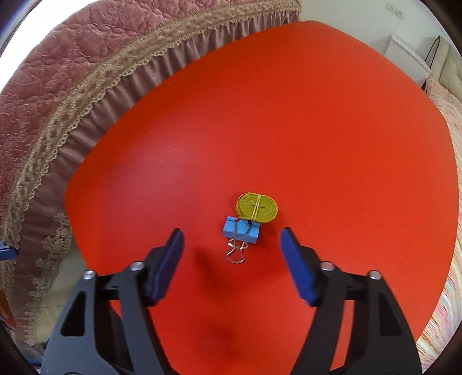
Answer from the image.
- Edge to edge, how wide is the yellow tape roll at (255, 207)?
- 19 millimeters
- Report the longest visible dimension of the yellow tape roll at (255, 207).
- 29 millimeters
